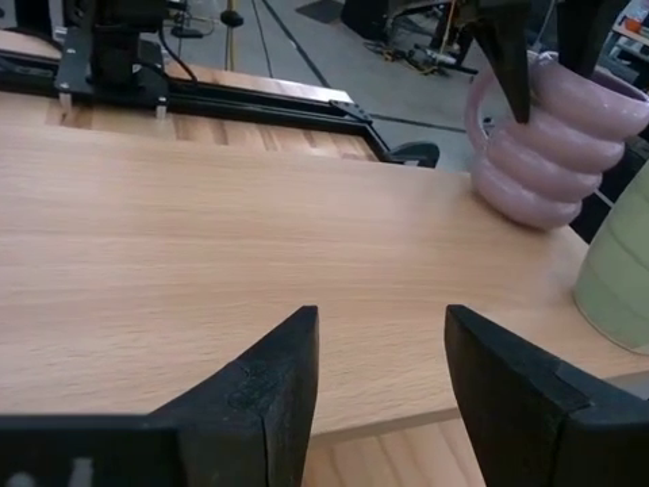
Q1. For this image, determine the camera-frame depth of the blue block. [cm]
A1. I'd need a view that shows the blue block, and this one doesn't.

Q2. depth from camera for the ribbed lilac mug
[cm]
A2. Maybe 27.8cm.

